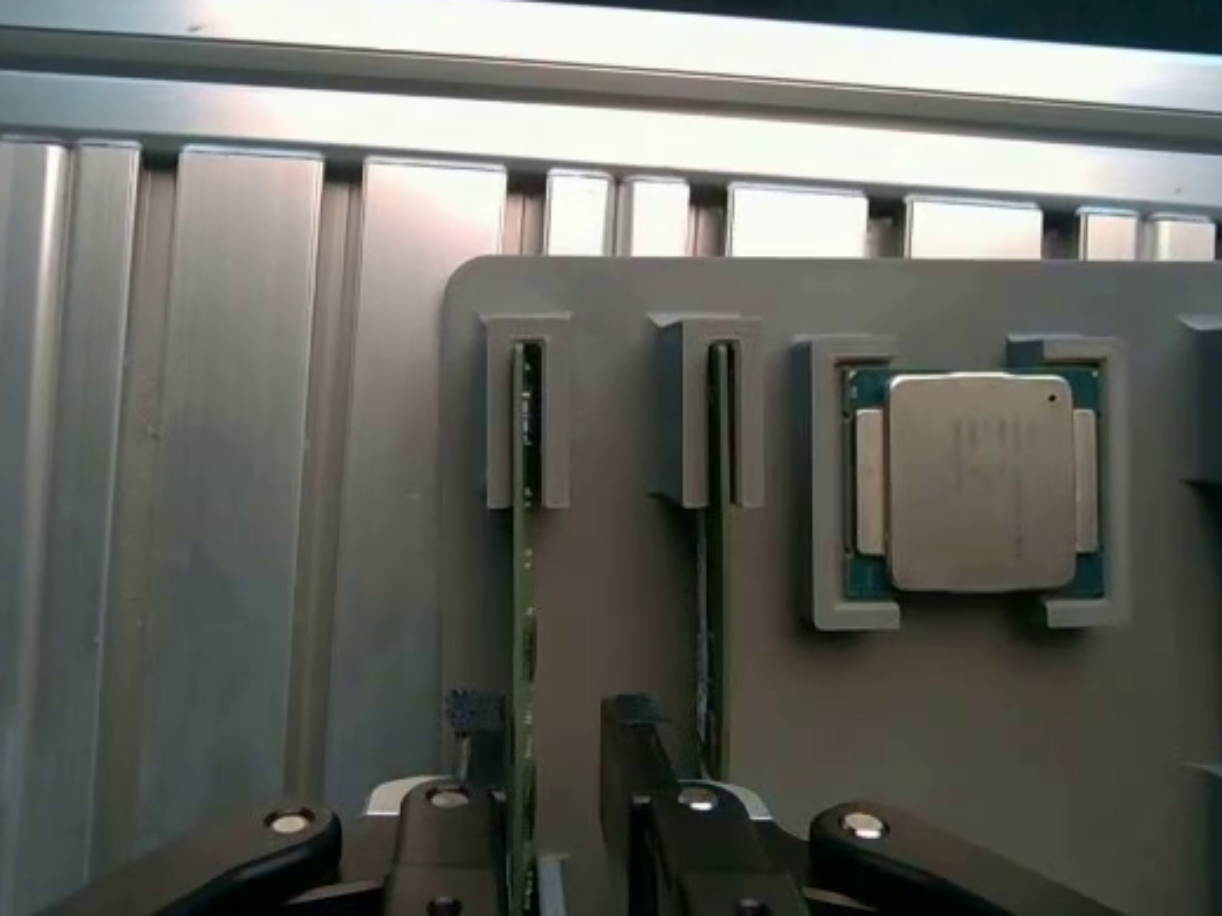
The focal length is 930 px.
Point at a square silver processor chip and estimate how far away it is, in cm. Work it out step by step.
Location: (980, 469)
Edges: (980, 373), (980, 592)
Size in pixels = 592 - 373 = 219 px
True size ≈ 4.3 cm
Depth = focal length · true size / size in pixels = 930 · 4.3 / 219 = 18.3 cm
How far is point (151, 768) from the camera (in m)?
0.194
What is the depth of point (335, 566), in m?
0.197
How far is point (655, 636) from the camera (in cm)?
19.2
